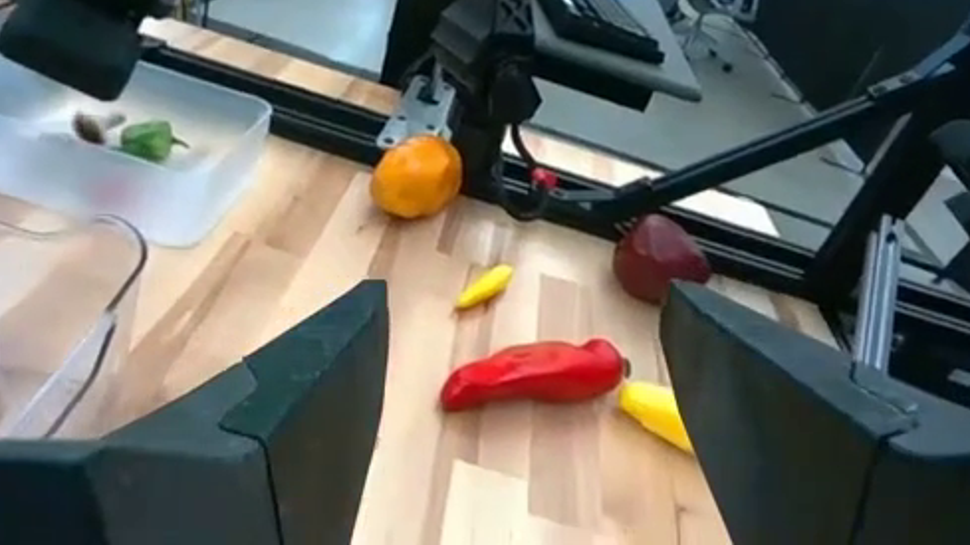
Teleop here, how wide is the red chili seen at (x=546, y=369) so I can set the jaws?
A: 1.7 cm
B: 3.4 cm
B
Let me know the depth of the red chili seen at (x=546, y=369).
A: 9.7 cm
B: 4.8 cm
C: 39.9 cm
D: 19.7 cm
C
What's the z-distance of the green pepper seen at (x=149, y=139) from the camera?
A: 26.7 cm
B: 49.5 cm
B
